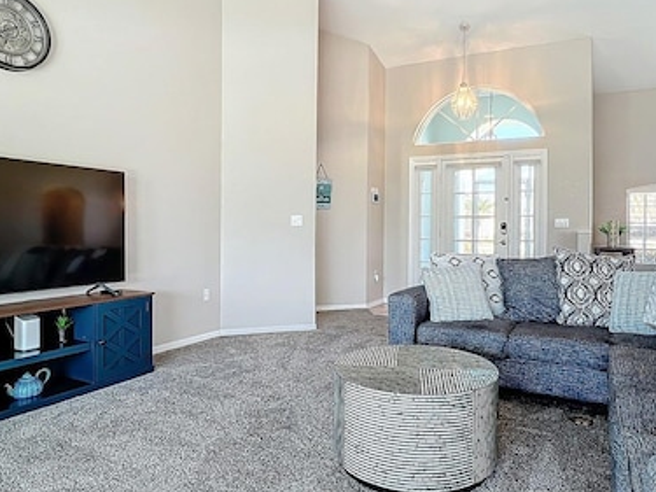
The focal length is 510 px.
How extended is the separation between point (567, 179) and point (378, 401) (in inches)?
196

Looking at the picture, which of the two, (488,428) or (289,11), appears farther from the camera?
(289,11)

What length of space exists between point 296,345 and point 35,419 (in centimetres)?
205

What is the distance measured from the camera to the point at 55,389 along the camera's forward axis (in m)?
3.26

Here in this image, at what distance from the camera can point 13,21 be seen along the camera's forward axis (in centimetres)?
328

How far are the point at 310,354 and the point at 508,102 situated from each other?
170 inches

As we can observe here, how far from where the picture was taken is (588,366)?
108 inches

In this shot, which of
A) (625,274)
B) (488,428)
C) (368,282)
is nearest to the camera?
(488,428)

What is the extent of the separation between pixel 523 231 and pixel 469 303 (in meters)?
3.48

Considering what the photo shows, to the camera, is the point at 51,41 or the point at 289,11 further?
the point at 289,11

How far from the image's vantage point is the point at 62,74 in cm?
356

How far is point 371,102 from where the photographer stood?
6522 millimetres

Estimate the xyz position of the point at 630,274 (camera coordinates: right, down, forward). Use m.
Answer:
(1.88, 0.17, 3.04)

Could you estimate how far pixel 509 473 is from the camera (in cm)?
214

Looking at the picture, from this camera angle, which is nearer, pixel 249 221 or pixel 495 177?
pixel 249 221

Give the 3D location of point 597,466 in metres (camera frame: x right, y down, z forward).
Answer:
(1.18, 0.96, 2.17)

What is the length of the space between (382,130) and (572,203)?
8.73 feet

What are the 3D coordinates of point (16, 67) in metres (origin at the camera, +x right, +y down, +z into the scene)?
(-1.94, -1.12, 3.29)

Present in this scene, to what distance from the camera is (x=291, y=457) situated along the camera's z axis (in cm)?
236

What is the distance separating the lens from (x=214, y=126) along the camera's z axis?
15.5 feet

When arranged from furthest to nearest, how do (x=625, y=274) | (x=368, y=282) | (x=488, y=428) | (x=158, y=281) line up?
1. (x=368, y=282)
2. (x=158, y=281)
3. (x=625, y=274)
4. (x=488, y=428)

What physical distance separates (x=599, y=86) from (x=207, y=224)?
6199mm

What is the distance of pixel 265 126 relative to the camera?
491cm
